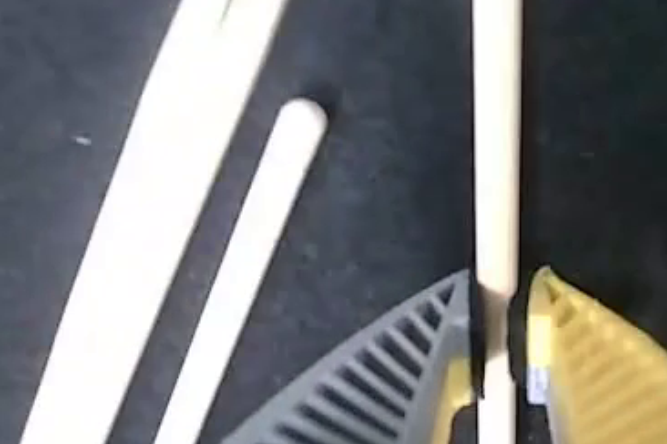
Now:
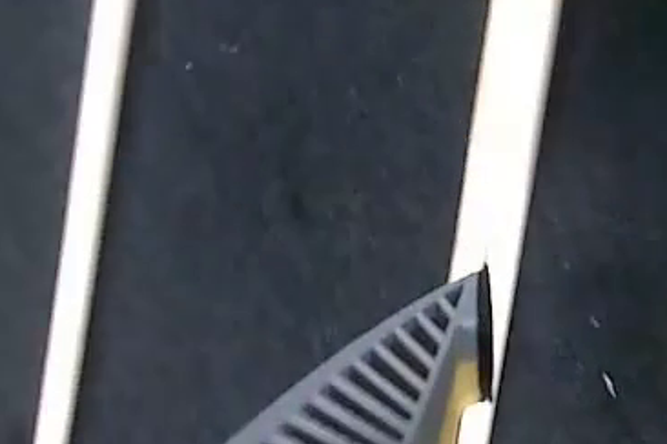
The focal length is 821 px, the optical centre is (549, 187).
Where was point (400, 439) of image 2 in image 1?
on the gripper
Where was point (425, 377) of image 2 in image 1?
on the gripper
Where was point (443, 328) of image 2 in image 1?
on the gripper
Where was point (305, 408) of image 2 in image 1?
on the gripper
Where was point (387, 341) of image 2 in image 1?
on the gripper
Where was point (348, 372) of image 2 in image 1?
on the gripper
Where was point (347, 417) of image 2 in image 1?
on the gripper
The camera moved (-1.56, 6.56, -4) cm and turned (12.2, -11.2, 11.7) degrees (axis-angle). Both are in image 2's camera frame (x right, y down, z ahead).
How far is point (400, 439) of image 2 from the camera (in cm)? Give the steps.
In image 1: it moves with the camera, so can't triangulate
Depth by eye ≈ 9.8 cm
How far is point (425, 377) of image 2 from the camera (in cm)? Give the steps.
In image 1: it moves with the camera, so can't triangulate
Depth by eye ≈ 11.0 cm
